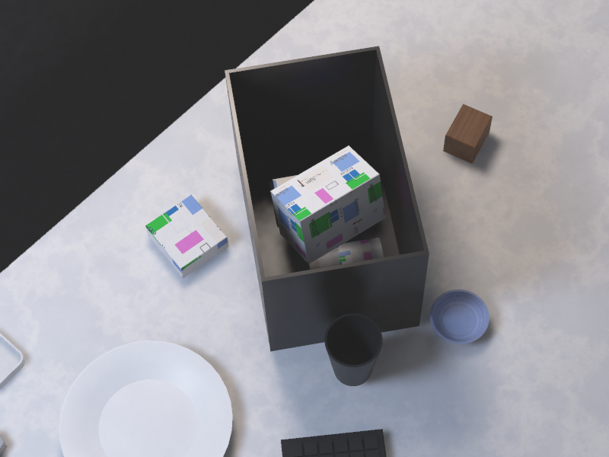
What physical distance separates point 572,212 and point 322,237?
1.314 feet

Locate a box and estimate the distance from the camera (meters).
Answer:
[187, 236], 1.794 meters

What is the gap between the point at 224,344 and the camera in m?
1.75

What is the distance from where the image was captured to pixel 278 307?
5.335 ft

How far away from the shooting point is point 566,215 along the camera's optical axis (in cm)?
182.8

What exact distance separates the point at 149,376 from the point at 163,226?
0.21m

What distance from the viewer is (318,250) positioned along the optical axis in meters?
1.65

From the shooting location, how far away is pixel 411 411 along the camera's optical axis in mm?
1706

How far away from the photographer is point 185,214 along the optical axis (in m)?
1.81

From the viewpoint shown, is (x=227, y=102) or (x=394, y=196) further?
(x=227, y=102)

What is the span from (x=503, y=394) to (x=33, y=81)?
0.80 meters

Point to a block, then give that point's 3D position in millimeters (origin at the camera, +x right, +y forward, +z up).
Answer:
[467,133], at (226, 1840, 131)

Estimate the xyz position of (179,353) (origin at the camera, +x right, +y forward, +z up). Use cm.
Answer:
(-16.3, 172.9, -16.2)

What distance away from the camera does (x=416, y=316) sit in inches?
68.03

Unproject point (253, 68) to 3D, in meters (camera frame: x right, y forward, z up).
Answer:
(-0.065, 1.688, 0.204)

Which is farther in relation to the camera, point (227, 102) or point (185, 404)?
point (227, 102)

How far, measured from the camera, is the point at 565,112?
6.246 feet

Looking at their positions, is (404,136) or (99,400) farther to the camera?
(404,136)

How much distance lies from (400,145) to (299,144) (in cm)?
27.2
